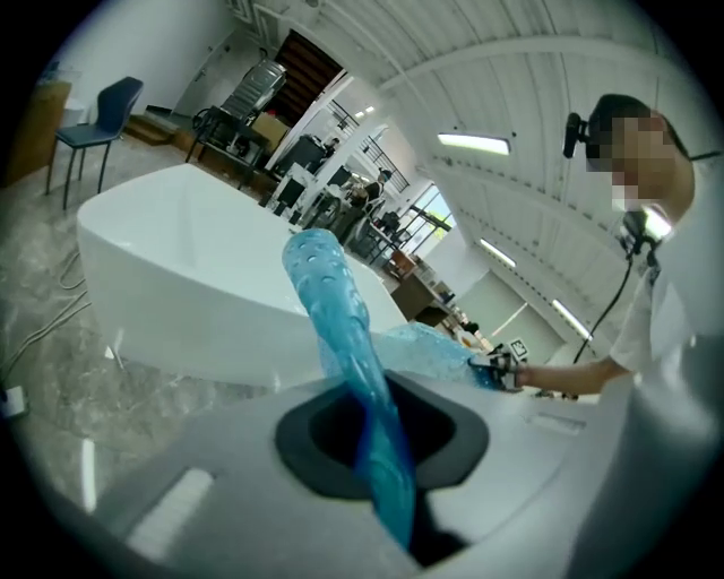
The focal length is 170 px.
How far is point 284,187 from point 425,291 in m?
2.419

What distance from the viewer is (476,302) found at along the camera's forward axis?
5.175m

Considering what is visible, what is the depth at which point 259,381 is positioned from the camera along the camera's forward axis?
1.967ft

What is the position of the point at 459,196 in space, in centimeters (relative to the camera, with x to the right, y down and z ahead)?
(233.9, -231.6, 370.6)

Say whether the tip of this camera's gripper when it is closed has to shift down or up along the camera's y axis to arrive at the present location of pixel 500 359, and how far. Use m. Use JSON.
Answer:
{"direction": "down", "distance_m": 0.169}

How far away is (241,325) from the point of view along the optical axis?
399 millimetres

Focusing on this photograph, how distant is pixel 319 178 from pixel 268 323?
9.744 ft

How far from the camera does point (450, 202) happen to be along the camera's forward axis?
402.2 cm

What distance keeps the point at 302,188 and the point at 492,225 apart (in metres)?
4.264

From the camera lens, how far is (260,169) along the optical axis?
2.218m

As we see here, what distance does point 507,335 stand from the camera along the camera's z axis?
4385mm

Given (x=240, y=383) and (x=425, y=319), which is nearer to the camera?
(x=240, y=383)

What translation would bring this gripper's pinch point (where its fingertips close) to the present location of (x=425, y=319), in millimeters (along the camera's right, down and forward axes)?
(879, 429, 2370)

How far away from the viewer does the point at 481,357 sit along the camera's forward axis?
45.6 centimetres

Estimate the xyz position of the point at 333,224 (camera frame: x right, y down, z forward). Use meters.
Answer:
(-0.667, -1.243, 3.200)

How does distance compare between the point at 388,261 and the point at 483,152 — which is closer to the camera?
the point at 483,152

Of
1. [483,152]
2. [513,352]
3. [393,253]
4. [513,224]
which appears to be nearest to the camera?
[513,352]

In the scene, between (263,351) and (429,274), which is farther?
(429,274)

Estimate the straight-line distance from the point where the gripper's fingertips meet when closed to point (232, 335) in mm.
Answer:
498

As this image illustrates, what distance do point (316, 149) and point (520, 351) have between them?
11.729 ft

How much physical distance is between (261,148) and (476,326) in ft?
22.848

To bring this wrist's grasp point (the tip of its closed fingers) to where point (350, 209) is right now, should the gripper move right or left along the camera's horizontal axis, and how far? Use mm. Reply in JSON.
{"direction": "left", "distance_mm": 299}

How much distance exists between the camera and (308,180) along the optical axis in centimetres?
222.3

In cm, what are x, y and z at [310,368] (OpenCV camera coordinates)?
(-24.6, 35.0, 68.0)

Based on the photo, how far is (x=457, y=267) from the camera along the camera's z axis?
5452 millimetres

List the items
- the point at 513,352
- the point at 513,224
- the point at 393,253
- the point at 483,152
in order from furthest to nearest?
the point at 393,253
the point at 513,224
the point at 483,152
the point at 513,352

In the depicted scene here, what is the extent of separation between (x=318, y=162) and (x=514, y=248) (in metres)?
4.717
